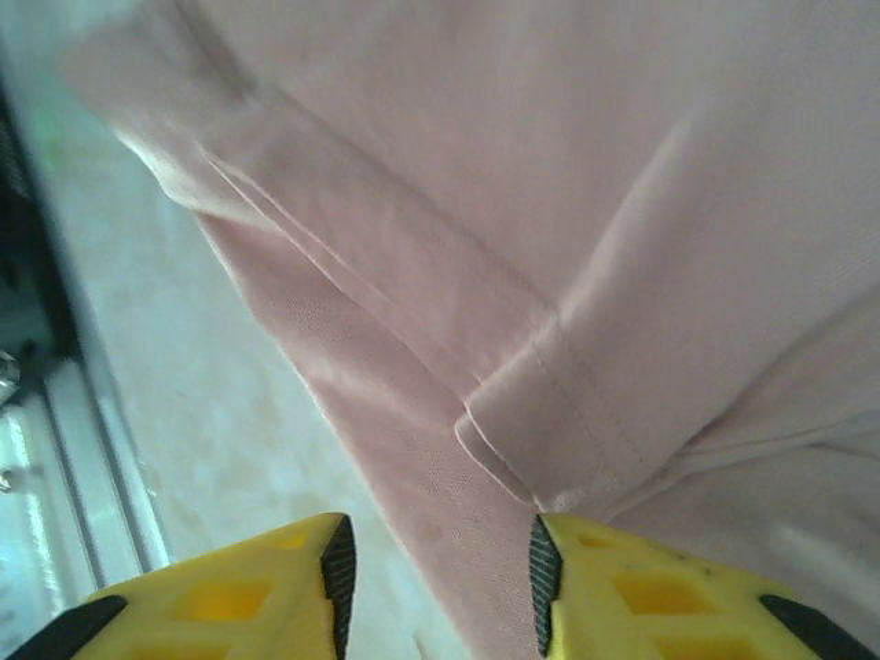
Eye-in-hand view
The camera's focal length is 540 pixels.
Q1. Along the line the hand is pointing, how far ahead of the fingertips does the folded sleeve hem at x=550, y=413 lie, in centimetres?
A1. 2.7 cm

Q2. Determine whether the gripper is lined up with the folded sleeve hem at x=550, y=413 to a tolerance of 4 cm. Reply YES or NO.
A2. YES

